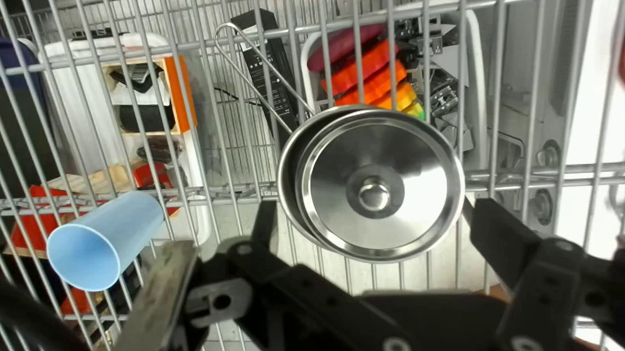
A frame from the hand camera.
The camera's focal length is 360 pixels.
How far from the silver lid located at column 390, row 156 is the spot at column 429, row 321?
around 14.2 centimetres
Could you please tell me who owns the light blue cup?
Sorry, the photo can't show that.
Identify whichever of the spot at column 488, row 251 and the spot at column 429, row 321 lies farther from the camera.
the spot at column 488, row 251
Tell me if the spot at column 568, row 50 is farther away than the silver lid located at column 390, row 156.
yes
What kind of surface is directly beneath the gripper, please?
A metal wire rack or grid.
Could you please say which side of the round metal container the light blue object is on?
It's to the left of it.
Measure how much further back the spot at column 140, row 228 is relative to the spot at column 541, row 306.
around 17.2 centimetres
